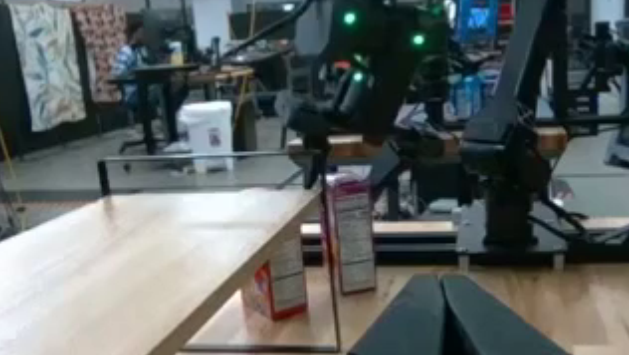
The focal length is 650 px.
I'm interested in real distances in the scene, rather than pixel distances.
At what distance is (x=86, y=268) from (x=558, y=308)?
1.448ft

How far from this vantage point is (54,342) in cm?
29.2

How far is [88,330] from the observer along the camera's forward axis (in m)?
0.301

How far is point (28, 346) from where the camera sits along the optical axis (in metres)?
0.290

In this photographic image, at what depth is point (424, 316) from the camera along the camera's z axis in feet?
0.276

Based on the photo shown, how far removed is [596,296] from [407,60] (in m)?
0.307

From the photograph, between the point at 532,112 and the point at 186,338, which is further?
the point at 532,112

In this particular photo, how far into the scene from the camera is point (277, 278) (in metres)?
0.658

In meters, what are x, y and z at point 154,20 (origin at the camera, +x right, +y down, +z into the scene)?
(-1.244, -1.231, 5.293)

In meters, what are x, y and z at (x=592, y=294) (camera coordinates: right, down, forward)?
(0.288, 0.121, 0.637)

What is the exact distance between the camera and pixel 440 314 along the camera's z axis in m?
0.085

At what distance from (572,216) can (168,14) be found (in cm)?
499.4

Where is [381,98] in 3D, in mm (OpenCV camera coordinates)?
(66, -76, 624)

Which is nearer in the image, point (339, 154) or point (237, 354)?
point (237, 354)

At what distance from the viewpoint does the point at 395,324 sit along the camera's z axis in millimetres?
82

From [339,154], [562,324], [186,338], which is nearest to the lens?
[186,338]

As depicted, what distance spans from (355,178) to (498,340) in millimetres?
571

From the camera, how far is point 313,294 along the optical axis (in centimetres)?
72.1

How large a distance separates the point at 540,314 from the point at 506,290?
73mm

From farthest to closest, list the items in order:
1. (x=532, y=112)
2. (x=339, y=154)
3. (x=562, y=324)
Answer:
(x=532, y=112) > (x=339, y=154) > (x=562, y=324)

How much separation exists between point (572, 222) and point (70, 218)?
0.558 metres

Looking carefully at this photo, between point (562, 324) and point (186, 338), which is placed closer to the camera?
point (186, 338)

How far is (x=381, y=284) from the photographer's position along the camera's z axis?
0.726m
